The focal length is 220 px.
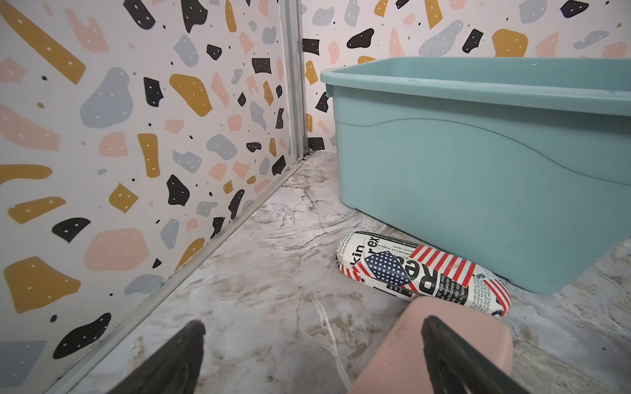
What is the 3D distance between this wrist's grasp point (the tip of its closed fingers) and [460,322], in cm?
13.6

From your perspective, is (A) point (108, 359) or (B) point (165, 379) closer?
(B) point (165, 379)

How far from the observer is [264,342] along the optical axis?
19.6 centimetres

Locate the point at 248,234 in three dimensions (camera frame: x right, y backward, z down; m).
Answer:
(-0.087, -0.307, 0.039)

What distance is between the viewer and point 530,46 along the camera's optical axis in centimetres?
32.5

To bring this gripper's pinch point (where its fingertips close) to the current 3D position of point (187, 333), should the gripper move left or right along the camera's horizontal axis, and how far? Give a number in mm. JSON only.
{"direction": "left", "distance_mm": 47}

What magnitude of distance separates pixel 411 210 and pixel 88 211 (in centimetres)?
35.0

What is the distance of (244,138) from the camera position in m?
0.394

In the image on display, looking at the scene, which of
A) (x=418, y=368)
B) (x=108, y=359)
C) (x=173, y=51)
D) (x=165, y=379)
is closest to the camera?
(x=165, y=379)

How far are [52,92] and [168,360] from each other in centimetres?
25.1

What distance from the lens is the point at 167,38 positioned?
0.846ft

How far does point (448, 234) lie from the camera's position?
9.85 inches

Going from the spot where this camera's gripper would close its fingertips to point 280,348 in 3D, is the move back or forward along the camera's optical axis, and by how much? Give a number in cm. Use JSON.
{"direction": "forward", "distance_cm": 9.6}

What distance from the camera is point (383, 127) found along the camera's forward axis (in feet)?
0.783

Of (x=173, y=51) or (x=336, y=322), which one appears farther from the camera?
(x=173, y=51)

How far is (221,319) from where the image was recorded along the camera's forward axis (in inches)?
8.41

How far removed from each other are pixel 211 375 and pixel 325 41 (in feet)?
1.652

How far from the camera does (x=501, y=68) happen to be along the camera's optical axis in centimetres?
29.2

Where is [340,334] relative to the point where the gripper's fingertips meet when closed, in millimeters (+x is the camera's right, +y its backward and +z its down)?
(26, -102, 58)

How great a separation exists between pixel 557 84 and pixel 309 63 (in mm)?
384

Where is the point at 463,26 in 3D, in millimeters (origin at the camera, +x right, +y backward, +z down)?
(235, -342, -259)

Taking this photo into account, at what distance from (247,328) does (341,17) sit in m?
0.478

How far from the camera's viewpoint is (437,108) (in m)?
0.193

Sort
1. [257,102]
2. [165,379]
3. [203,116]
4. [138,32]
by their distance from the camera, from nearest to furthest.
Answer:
[165,379] → [138,32] → [203,116] → [257,102]

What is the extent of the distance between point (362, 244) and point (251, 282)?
5.05 inches

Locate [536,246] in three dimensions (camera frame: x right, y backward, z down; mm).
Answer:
(199, -196, 34)
